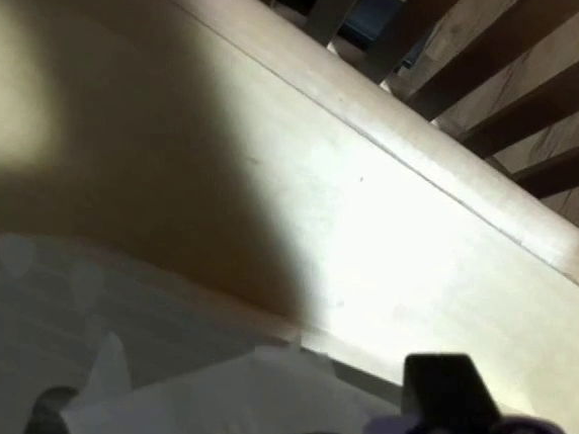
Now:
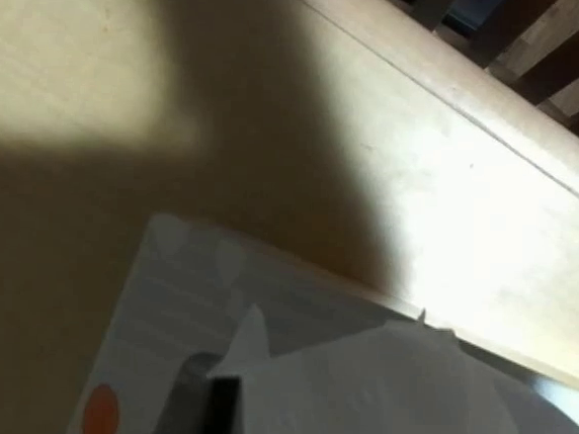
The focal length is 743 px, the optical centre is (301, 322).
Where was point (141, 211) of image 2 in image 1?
[9, 230]
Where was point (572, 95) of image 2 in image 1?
[474, 108]
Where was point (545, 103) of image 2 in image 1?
[440, 118]
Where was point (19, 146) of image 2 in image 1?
out of view
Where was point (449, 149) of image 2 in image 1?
[338, 161]
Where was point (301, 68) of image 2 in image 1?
[180, 77]
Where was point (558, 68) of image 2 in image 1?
[448, 83]
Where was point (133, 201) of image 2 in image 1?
[0, 219]
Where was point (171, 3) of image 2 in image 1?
[37, 6]
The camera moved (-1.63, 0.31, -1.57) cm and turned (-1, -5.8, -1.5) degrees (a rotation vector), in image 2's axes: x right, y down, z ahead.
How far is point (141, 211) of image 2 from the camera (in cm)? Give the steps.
In image 1: (9, 230)
Lens distortion: small
Corrected for the turn = (9, 230) rotated by (1, 5.8, 1.5) degrees = (95, 214)
Shift in x = 95 - 141 = -46 px
Pixels from centre = 95 - 301 = -206 px
Depth = (focal length · move right - pixels from centre · move ahead) / shift = (743 · (-1.63) - (-206) · (-1.57)) / (-46) = (-1211.09 - 323.42) / (-46) = -1534.51 / (-46) = 33.4 cm
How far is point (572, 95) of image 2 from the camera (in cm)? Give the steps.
In image 1: (474, 108)
Lens distortion: small
Corrected for the turn = (474, 108) rotated by (1, 5.8, 1.5) degrees = (563, 93)
Shift in x = 563 - 572 = -9 px, too small to triangulate
Depth by eye ≈ 53.3 cm
